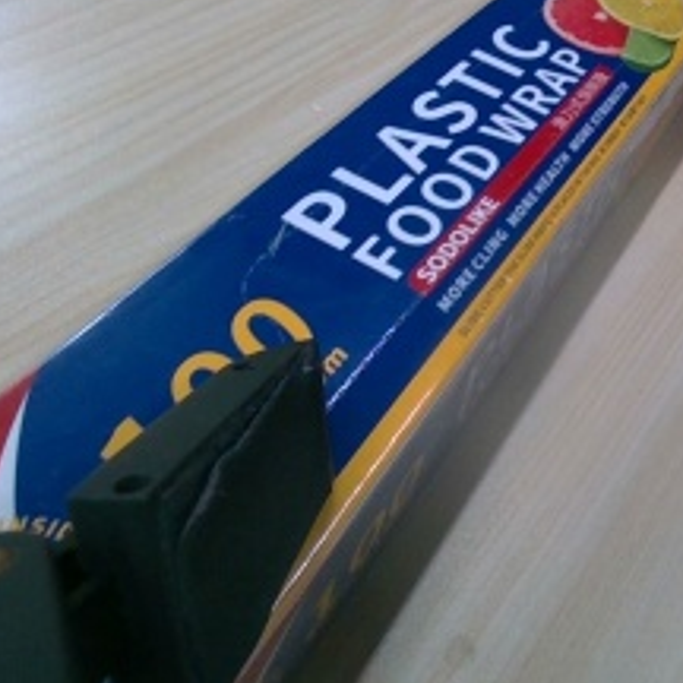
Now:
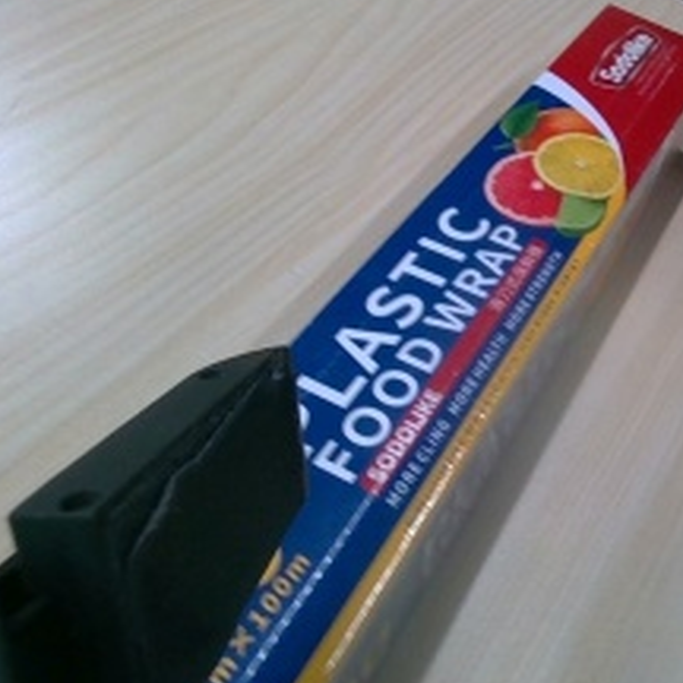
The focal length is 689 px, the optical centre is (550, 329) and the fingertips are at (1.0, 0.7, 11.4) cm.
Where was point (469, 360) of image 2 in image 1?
[530, 174]
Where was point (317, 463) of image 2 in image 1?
[357, 257]
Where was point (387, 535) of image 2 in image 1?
[439, 340]
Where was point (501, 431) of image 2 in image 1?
[551, 271]
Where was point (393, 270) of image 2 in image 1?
[443, 77]
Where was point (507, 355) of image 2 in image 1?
[570, 175]
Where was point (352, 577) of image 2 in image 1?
[402, 375]
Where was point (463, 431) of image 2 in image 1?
[522, 245]
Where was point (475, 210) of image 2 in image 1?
[534, 30]
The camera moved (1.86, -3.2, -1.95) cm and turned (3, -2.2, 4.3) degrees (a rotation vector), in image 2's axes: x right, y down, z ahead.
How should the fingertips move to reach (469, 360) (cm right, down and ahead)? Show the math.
Match in image 1: (530, 174)
Lens distortion: small
Corrected for the turn = (530, 174) rotated by (-3, 2.2, -4.3) degrees = (546, 212)
Parallax in y = 212 - 360 = -148 px
Pixels from centre = 212 - 329 = -117 px
Depth = (focal length · move down - pixels from centre · move ahead) / parallax = (689 · (-3.2) - (-117) · (-1.95)) / (-148) = (-2204.8 - 228.15) / (-148) = -2432.95 / (-148) = 16.4 cm
Right of the camera = (x - centre x) · depth / focal length = (469 - 550) · 16.4 / 689 = -1.9 cm
Down from the camera = (y - centre y) · depth / focal length = (360 - 329) · 16.4 / 689 = 0.7 cm
From the fingertips = (right, down, depth) - fingertips = (-1.9, 0.7, 16.4) - (1.0, 0.7, 11.4) = (-2.9, 0.0, 5.0) cm
If I closed now, would that point be between the fingertips? no
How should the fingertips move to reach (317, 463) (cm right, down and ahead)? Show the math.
Match in image 1: (357, 257)
Lens distortion: small
Corrected for the turn = (357, 257) rotated by (-3, 2.2, -4.3) degrees = (382, 307)
Parallax in y = 307 - 463 = -156 px
Pixels from centre = 307 - 329 = -22 px
Depth = (focal length · move down - pixels from centre · move ahead) / parallax = (689 · (-3.2) - (-22) · (-1.95)) / (-156) = (-2204.8 - 42.9) / (-156) = -2247.7 / (-156) = 14.4 cm
Right of the camera = (x - centre x) · depth / focal length = (317 - 550) · 14.4 / 689 = -4.9 cm
Down from the camera = (y - centre y) · depth / focal length = (463 - 329) · 14.4 / 689 = 2.8 cm
From the fingertips = (right, down, depth) - fingertips = (-4.9, 2.8, 14.4) - (1.0, 0.7, 11.4) = (-5.9, 2.1, 3.0) cm
If I closed now, would that point be between the fingertips? no
